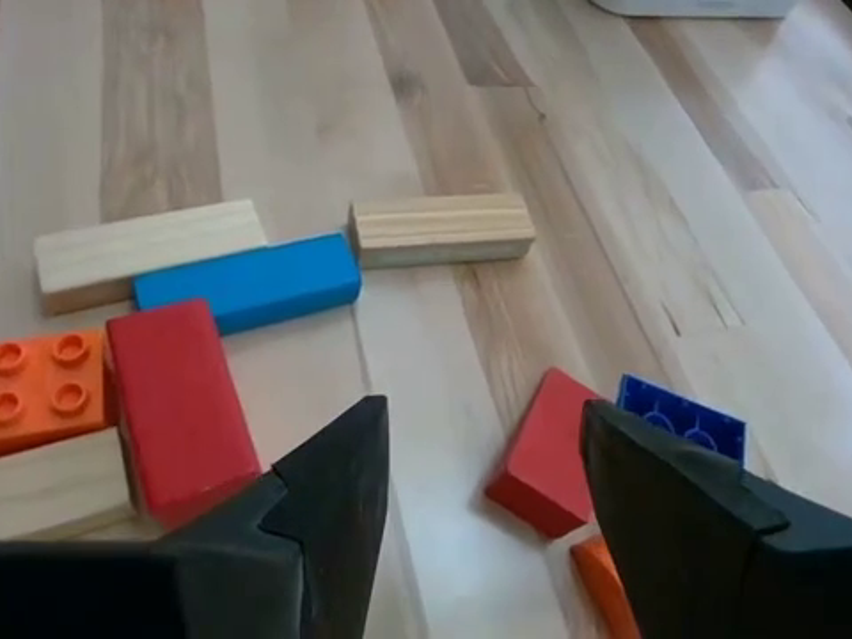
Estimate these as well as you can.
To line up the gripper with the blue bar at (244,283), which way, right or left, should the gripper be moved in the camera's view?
left

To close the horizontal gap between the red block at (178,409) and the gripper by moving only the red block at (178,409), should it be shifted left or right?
right

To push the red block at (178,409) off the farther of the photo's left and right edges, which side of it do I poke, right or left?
left

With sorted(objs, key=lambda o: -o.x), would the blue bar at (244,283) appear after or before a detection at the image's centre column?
after

